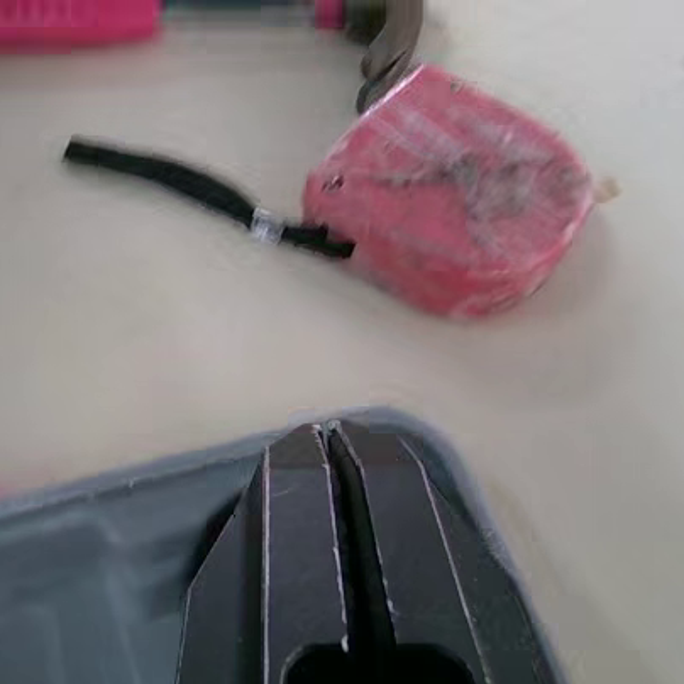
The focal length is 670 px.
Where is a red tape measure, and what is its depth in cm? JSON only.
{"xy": [456, 170], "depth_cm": 14.4}
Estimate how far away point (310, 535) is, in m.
0.07
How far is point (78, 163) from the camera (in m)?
0.16
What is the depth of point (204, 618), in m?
0.06
